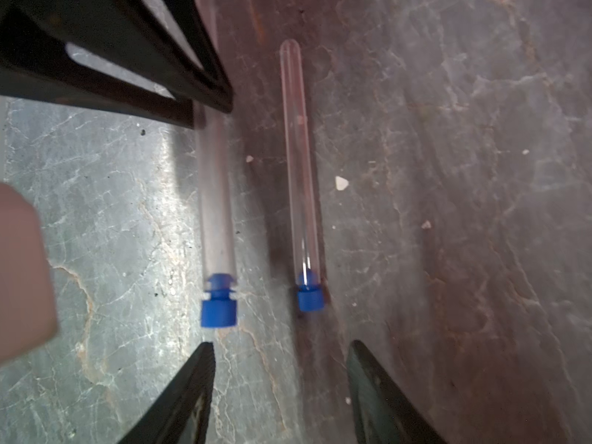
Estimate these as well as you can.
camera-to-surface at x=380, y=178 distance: 0.17 m
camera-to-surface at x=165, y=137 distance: 0.17 m
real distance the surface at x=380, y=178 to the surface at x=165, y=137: 0.15 m
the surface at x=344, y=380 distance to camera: 0.16 m
